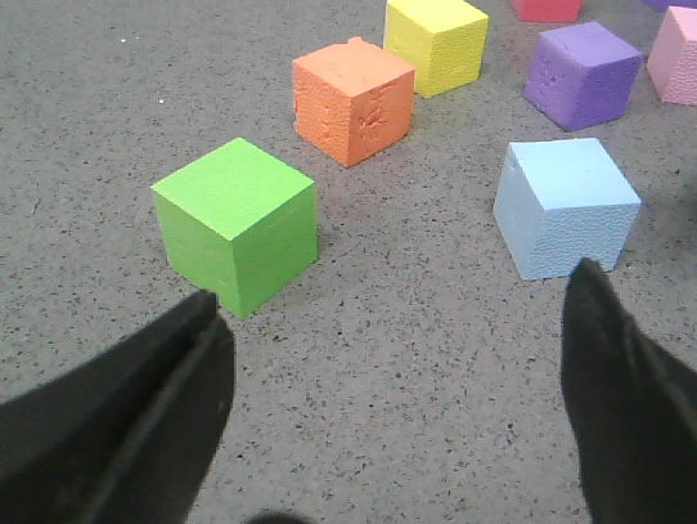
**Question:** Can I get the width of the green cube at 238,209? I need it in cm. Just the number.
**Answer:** 8.9

